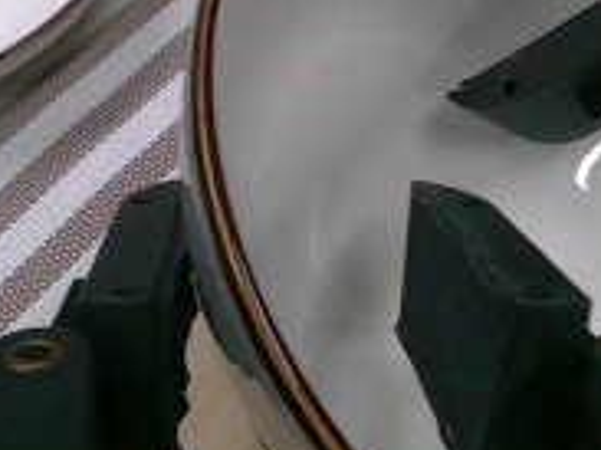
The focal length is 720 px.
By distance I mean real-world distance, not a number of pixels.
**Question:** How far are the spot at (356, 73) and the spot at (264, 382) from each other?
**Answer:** 8.7 cm.

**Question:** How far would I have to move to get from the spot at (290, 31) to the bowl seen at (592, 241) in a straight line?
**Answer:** 9.7 cm.

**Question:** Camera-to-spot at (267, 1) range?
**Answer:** 11.4 cm.

